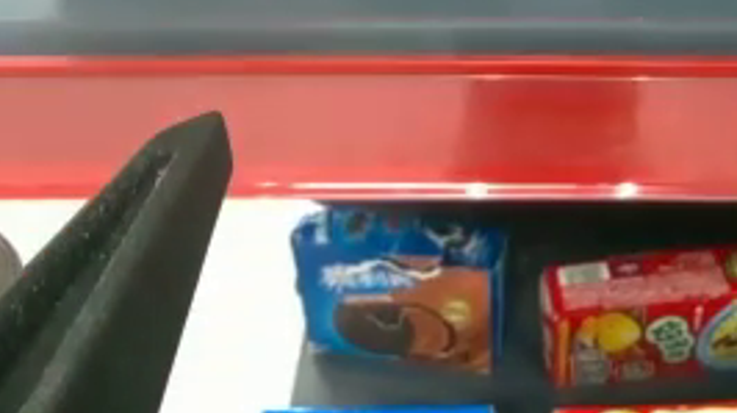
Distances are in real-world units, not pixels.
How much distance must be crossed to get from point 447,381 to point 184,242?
45.7 centimetres

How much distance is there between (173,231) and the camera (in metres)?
0.111

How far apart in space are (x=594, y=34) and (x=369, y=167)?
63 mm

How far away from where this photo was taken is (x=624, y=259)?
504 millimetres

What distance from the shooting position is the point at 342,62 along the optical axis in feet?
0.697

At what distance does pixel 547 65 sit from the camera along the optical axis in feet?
0.671

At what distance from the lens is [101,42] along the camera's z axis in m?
0.226

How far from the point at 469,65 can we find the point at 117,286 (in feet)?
0.416

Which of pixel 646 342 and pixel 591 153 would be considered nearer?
pixel 591 153

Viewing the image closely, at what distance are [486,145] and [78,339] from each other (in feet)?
0.458

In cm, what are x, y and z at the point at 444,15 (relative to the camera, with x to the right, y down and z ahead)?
(1.8, -4.5, 21.2)

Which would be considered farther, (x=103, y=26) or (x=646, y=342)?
(x=646, y=342)

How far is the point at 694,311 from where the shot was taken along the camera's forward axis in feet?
1.623

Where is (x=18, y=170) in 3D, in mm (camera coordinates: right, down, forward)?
(-85, -9, 237)

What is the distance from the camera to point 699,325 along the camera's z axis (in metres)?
0.503

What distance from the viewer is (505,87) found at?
20.8 centimetres

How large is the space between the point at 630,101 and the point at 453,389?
0.371 metres

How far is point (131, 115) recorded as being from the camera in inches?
8.93

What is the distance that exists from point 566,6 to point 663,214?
0.377 metres

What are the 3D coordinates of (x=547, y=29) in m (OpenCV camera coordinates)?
(0.042, -0.042, 0.207)
